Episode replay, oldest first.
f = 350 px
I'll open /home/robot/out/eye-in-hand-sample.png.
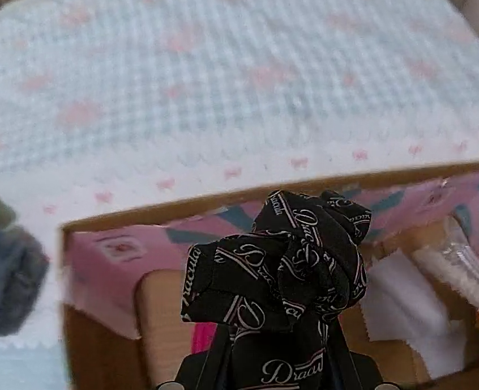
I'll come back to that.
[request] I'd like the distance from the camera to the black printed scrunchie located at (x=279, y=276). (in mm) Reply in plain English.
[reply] The camera sees the black printed scrunchie located at (x=279, y=276) at a depth of 105 mm.
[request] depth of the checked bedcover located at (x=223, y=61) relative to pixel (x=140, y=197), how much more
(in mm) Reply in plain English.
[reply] The range offset of the checked bedcover located at (x=223, y=61) beyond pixel (x=140, y=197) is 61 mm.
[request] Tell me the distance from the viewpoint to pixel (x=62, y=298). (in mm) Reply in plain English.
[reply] Seen from the camera, pixel (x=62, y=298) lies at a depth of 174 mm.
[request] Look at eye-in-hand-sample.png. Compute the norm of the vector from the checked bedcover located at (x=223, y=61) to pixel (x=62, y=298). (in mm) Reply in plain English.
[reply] distance from the checked bedcover located at (x=223, y=61) to pixel (x=62, y=298) is roughly 291 mm
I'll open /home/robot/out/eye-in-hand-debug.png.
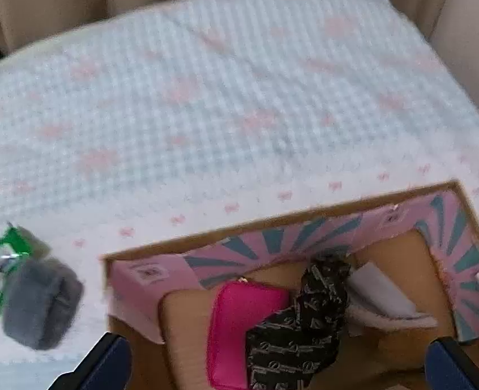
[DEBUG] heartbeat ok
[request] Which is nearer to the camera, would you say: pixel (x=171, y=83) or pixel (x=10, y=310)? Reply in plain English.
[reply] In the depth comparison of pixel (x=171, y=83) and pixel (x=10, y=310), the closer one is pixel (x=10, y=310).
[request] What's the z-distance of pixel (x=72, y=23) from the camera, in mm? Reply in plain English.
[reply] The camera is separated from pixel (x=72, y=23) by 628 mm.
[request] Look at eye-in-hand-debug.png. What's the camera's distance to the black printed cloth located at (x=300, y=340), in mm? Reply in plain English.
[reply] The camera is separated from the black printed cloth located at (x=300, y=340) by 250 mm.
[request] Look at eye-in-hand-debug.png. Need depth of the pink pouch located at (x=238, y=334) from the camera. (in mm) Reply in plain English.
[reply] From the lens, the pink pouch located at (x=238, y=334) is about 275 mm away.
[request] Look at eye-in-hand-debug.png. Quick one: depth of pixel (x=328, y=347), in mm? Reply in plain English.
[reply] Seen from the camera, pixel (x=328, y=347) lies at a depth of 252 mm.
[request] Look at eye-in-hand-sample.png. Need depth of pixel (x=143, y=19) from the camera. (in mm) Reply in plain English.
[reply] Along the camera's viewing axis, pixel (x=143, y=19) is 395 mm out.
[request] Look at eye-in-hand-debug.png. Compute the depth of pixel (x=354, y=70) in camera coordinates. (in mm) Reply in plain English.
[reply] The estimated depth of pixel (x=354, y=70) from the camera is 469 mm.
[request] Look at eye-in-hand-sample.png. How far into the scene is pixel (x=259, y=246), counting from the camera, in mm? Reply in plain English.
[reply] The camera is separated from pixel (x=259, y=246) by 113 mm.
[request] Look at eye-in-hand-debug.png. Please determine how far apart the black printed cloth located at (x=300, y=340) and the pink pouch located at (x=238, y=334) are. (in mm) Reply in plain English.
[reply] In the real scene, the black printed cloth located at (x=300, y=340) and the pink pouch located at (x=238, y=334) are separated by 55 mm, point to point.
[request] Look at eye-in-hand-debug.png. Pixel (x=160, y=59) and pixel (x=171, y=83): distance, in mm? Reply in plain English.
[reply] Measured in 3D, the distance from pixel (x=160, y=59) to pixel (x=171, y=83) is 50 mm.
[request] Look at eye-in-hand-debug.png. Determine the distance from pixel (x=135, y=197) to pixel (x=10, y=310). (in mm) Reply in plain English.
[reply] As the crow flies, pixel (x=135, y=197) to pixel (x=10, y=310) is 191 mm.
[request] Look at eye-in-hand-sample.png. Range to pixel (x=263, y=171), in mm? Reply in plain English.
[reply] From the lens, pixel (x=263, y=171) is about 309 mm away.
